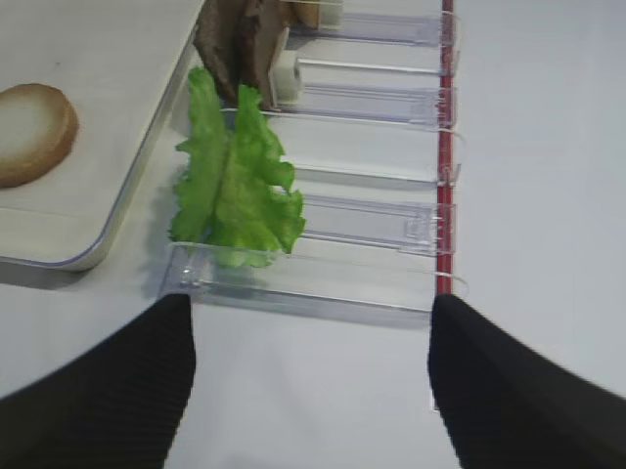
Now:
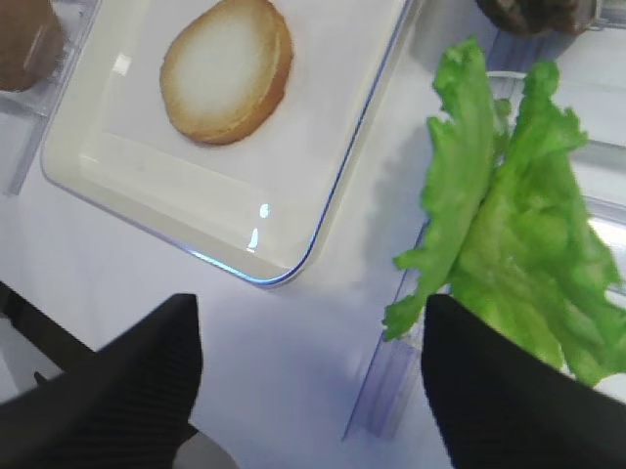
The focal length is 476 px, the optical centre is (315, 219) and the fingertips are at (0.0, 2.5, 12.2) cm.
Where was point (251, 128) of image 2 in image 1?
[41, 172]
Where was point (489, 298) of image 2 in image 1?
[236, 235]
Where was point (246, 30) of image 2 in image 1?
[37, 105]
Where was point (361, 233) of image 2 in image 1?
[144, 234]
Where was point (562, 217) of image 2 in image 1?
[259, 136]
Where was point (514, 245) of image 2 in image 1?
[241, 172]
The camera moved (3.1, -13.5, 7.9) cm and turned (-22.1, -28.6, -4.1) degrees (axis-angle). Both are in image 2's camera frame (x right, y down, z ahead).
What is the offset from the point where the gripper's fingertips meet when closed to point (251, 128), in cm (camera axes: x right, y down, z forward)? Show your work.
In image 1: (41, 172)
Lens distortion: small
With the camera's turn undone = (41, 172) rotated by (22.1, 28.6, 4.1) degrees = (302, -24)
Shift in y = -24 - 128 = -152 px
Pixels from centre = -24 - 219 = -243 px
Depth = (focal length * move down - pixels from centre * move ahead) / shift = (476 * (-13.5) - (-243) * 7.9) / (-152) = (-6426 - (-1919.7)) / (-152) = -4506.3 / (-152) = 29.6 cm
Right of the camera = (x - centre x) * depth / focal length = (251 - 315) * 29.6 / 476 = -4.0 cm
Down from the camera = (y - centre y) * depth / focal length = (128 - 219) * 29.6 / 476 = -5.7 cm
From the fingertips = (right, down, depth) - fingertips = (-4.0, -5.7, 29.6) - (0.0, 2.5, 12.2) = (-4.0, -8.2, 17.4) cm
Between the fingers? no
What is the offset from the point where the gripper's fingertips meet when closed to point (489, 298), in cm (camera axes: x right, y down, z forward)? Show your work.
In image 1: (236, 235)
Lens distortion: small
With the camera's turn undone = (236, 235) rotated by (22.1, 28.6, 4.1) degrees = (493, 39)
Shift in y = 39 - 298 = -259 px
Pixels from centre = 39 - 219 = -180 px
Depth = (focal length * move down - pixels from centre * move ahead) / shift = (476 * (-13.5) - (-180) * 7.9) / (-259) = (-6426 - (-1422)) / (-259) = -5004 / (-259) = 19.3 cm
Right of the camera = (x - centre x) * depth / focal length = (489 - 315) * 19.3 / 476 = 7.1 cm
Down from the camera = (y - centre y) * depth / focal length = (298 - 219) * 19.3 / 476 = 3.2 cm
From the fingertips = (right, down, depth) - fingertips = (7.1, 3.2, 19.3) - (0.0, 2.5, 12.2) = (7.1, 0.7, 7.1) cm
Between the fingers? no
